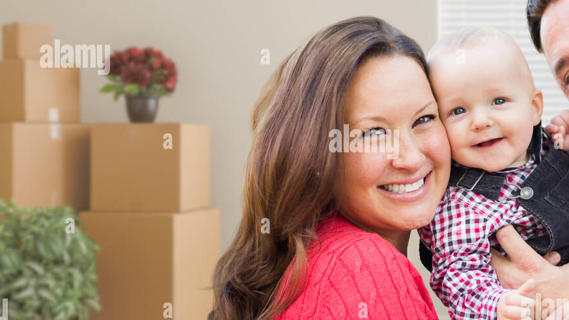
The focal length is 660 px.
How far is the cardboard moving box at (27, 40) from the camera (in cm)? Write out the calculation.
Endpoints: (1, 40), (52, 40)
Actual size ≈ 30.0 cm
Size in the image = 52 − 1 = 51 px
Distance = focal length × actual size / size in the image = 660 × 30.0 / 51 = 388.2 cm
